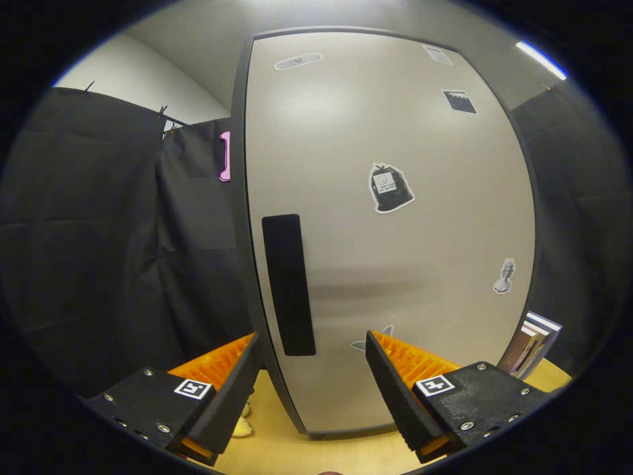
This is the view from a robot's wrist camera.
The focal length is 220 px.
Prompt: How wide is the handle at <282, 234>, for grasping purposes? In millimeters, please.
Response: 33 mm

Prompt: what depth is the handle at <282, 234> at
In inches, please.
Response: 7.2 in

